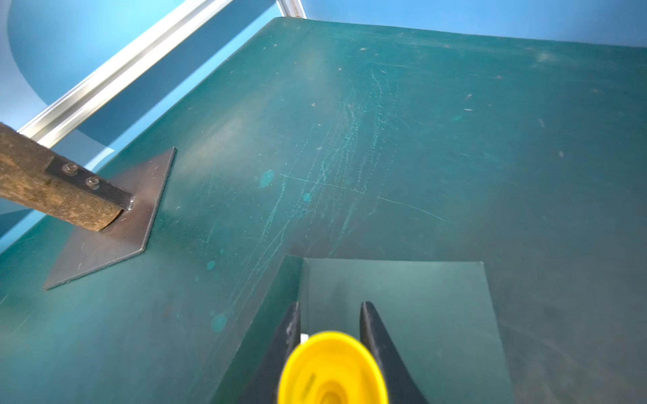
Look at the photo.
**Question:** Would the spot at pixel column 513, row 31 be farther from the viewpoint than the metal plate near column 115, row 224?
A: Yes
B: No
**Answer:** B

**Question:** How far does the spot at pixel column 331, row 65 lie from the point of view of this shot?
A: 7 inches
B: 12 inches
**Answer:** B

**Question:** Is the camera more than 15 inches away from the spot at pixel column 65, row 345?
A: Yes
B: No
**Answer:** B

